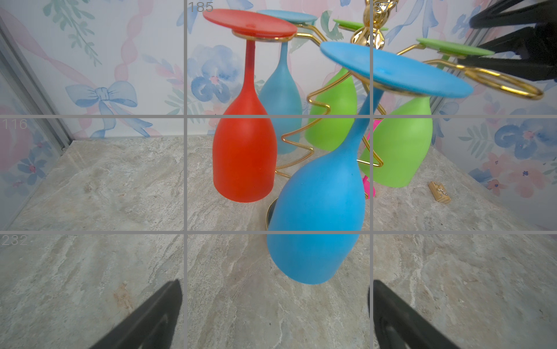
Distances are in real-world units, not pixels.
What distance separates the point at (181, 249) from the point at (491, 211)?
It's about 74.4 cm.
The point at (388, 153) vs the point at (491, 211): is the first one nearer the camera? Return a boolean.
true
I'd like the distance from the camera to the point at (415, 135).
About 25.6 cm from the camera.
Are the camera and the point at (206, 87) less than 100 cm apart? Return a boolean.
true
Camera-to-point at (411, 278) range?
Around 35.5 cm.
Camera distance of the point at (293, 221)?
Somewhere near 15.5 cm.
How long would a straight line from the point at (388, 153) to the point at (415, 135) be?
Around 3.7 cm.
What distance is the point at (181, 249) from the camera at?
Estimated at 33.8 cm.
